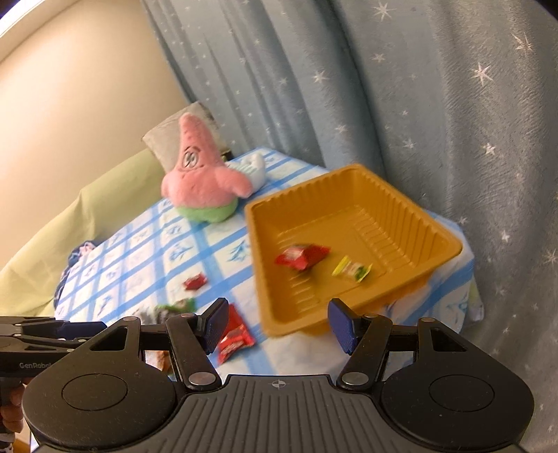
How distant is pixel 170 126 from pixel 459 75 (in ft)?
5.036

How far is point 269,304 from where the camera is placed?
0.830ft

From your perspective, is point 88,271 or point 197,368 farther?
point 88,271

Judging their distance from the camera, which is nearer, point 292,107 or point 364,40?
point 364,40

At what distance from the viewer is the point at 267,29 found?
516mm

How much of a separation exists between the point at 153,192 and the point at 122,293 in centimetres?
116.3

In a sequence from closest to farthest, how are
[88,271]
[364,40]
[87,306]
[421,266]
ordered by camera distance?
[421,266] → [364,40] → [87,306] → [88,271]

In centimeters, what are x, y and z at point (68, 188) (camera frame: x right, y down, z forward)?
(-145.6, -36.4, 135.2)

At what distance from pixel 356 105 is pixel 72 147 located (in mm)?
1801

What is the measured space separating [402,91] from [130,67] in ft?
5.678

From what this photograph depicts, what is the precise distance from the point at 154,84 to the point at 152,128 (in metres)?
0.312

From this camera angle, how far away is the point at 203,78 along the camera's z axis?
1.126 meters

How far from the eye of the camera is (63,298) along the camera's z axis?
601 mm

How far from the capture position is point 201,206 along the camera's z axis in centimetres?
51.5

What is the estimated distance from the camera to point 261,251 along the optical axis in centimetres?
33.4

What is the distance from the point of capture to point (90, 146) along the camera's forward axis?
133.5cm

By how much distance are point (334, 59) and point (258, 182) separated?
34.0 cm

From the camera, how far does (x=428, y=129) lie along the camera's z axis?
36.0 centimetres

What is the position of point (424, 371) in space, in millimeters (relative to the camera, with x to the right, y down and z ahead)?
(38, 34, 54)

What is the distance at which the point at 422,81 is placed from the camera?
0.307m

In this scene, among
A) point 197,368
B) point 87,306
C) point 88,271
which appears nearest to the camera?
point 197,368

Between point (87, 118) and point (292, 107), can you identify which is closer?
point (292, 107)

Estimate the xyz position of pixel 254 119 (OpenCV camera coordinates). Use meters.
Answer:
(-0.089, -0.462, 0.913)
